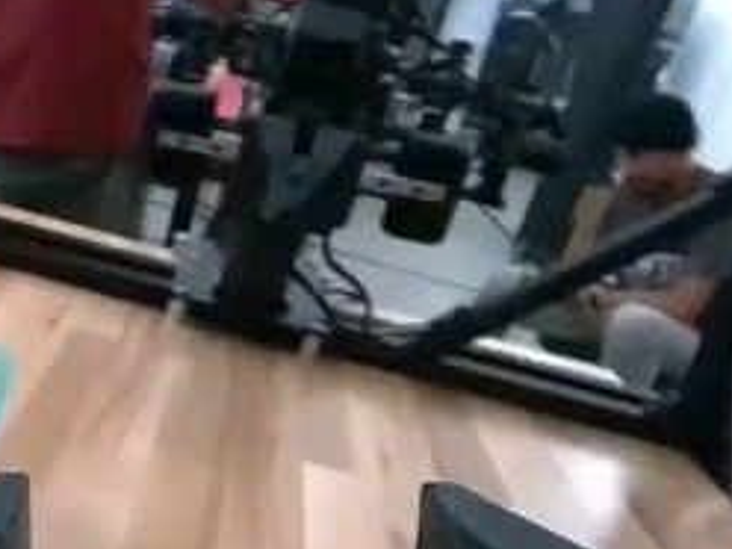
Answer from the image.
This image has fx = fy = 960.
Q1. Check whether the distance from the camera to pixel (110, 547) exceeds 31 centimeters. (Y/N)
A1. Y

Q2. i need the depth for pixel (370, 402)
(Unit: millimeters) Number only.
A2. 672

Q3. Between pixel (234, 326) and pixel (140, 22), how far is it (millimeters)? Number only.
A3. 496

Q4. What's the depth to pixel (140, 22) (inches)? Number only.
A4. 42.9

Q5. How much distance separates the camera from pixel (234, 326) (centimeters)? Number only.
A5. 75.1

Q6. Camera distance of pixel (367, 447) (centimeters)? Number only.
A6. 59.3

